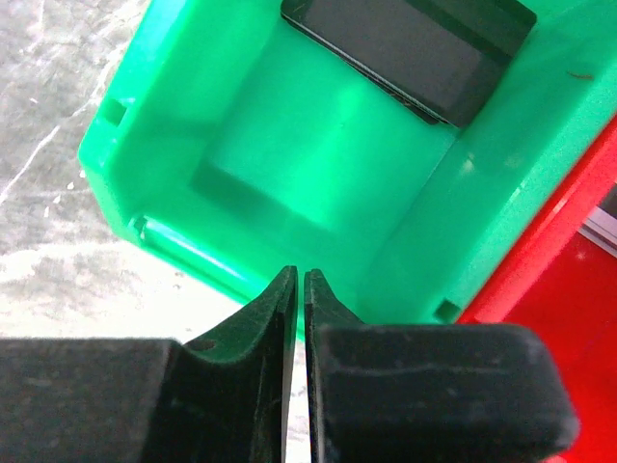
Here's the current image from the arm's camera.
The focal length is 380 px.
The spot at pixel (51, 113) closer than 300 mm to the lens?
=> Yes
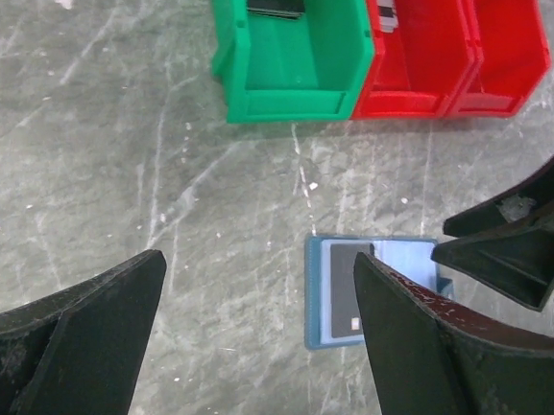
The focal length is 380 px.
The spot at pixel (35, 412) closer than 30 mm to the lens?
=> No
